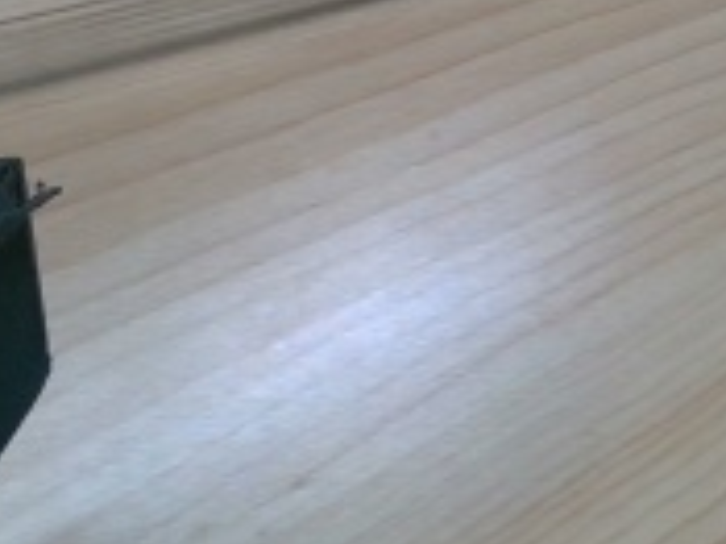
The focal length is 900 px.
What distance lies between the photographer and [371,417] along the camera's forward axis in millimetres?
160

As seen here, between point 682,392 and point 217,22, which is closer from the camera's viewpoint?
point 682,392

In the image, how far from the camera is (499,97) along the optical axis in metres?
0.210

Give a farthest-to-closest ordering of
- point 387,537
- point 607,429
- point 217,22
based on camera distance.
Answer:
point 217,22 → point 607,429 → point 387,537

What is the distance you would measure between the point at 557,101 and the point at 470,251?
53 millimetres

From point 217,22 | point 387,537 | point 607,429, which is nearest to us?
point 387,537

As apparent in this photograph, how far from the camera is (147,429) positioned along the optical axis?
5.88 inches

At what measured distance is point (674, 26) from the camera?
241 mm

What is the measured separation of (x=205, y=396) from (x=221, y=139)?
0.184ft

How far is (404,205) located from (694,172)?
0.250ft

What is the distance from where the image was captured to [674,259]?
7.75 inches

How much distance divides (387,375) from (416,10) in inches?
3.88

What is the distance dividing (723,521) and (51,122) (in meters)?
0.147

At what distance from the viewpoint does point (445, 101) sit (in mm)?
204

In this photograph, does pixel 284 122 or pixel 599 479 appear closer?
pixel 599 479

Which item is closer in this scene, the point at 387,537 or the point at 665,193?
the point at 387,537

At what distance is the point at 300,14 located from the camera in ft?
0.680

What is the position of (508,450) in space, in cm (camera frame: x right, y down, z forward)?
(2.6, 3.2, 16.3)

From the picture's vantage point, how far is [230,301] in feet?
0.541

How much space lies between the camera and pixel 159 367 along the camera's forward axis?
0.155m

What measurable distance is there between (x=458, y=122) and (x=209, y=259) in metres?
0.068

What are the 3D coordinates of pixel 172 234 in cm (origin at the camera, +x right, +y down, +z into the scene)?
(-3.6, -0.7, 16.9)

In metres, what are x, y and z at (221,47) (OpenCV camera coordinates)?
(-0.031, -0.049, 0.196)
